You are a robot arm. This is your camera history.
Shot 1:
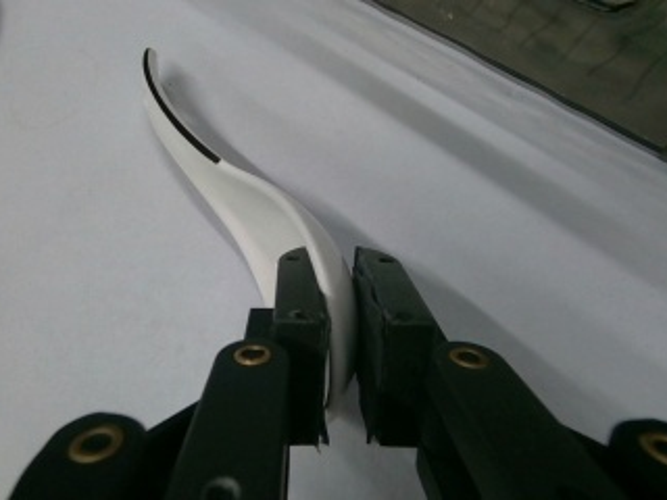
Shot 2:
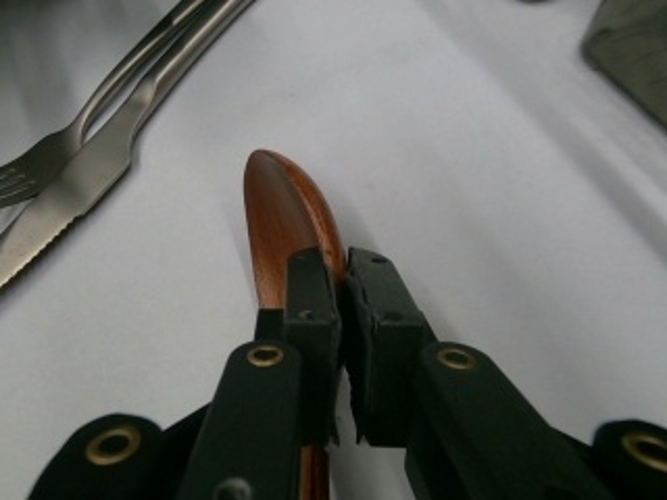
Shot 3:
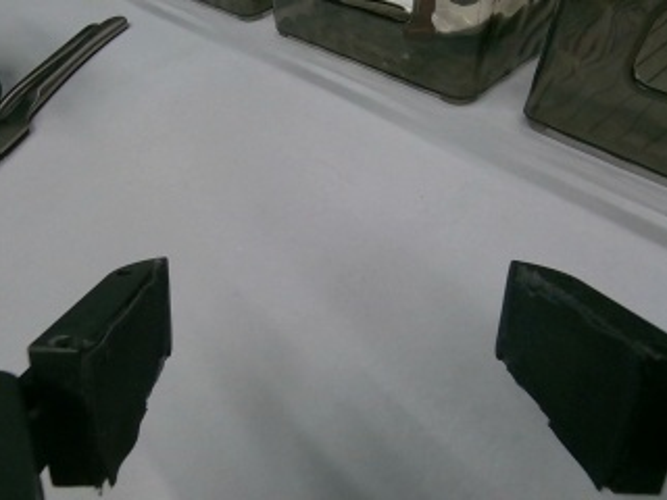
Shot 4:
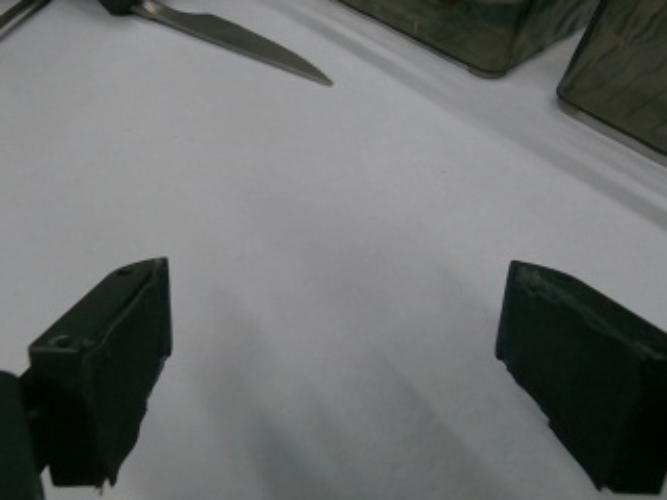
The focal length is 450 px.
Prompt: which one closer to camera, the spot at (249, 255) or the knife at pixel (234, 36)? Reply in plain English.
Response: The spot at (249, 255) is closest.

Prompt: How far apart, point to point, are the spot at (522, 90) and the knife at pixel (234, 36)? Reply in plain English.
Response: Best guess: 14.7 centimetres.

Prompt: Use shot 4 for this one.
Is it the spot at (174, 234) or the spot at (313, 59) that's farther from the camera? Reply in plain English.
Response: The more distant is the spot at (313, 59).

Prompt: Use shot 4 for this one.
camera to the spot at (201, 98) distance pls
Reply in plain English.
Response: It's roughly 20.6 centimetres from the lens.

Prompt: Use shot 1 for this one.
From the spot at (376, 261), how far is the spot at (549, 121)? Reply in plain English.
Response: Roughly 7.1 centimetres.

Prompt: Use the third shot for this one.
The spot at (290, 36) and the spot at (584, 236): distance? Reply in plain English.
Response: That's roughly 21.6 centimetres.

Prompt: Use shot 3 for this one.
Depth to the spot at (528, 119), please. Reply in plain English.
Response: The camera is 21.6 centimetres from the spot at (528, 119).

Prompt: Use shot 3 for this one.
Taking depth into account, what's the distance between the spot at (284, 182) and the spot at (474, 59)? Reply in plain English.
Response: Best guess: 10.3 centimetres.

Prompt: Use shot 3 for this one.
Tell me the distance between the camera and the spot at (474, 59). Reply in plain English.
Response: Roughly 21.2 centimetres.

